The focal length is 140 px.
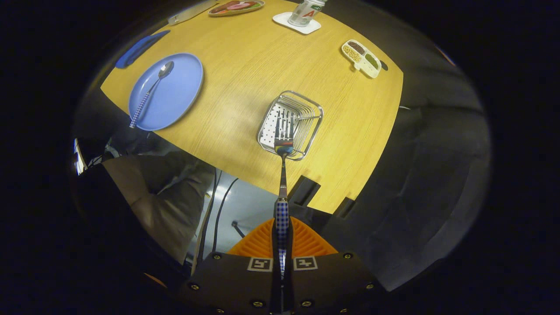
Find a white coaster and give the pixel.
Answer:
[302,29]

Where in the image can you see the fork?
(283, 148)

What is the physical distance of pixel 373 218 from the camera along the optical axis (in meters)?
0.346

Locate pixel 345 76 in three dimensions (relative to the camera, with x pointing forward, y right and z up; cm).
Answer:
(30.0, 17.1, 27.4)

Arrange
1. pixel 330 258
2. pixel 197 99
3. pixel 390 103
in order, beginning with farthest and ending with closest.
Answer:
pixel 390 103 → pixel 197 99 → pixel 330 258

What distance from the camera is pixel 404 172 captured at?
353mm

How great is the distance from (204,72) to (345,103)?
0.353 m

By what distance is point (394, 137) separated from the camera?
406 mm

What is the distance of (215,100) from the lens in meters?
0.243

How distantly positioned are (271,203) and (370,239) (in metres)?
0.856

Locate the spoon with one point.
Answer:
[139,109]

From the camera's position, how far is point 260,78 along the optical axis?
25.5cm

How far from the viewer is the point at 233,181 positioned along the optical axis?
3.155 ft

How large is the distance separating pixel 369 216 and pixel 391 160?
231mm

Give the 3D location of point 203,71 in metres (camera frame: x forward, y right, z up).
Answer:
(0.213, -0.176, 0.231)

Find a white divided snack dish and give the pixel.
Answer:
(361,57)

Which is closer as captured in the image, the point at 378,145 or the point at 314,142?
the point at 314,142

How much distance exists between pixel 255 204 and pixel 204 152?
2.905 feet

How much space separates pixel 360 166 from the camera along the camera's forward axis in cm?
37.0

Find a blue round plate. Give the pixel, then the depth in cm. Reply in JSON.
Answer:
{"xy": [175, 94], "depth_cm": 20.2}

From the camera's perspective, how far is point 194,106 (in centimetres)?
23.3

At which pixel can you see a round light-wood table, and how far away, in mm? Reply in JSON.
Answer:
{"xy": [245, 78], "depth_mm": 247}
